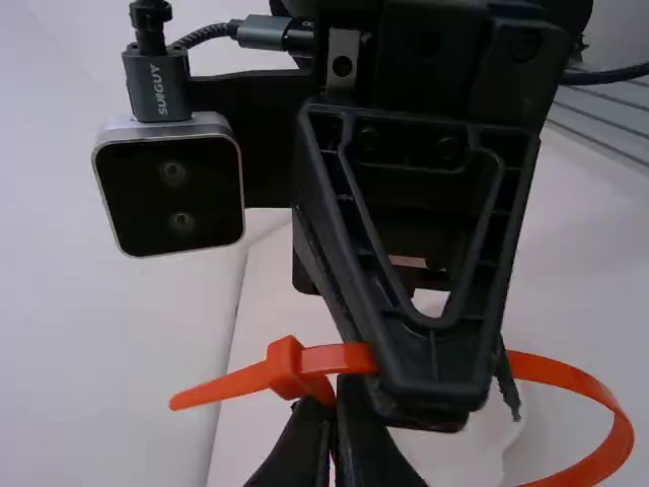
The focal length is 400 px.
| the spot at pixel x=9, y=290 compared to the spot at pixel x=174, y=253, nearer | The spot at pixel x=174, y=253 |
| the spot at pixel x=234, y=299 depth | 832 millimeters |
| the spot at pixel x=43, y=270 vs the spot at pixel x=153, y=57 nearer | The spot at pixel x=153, y=57 |
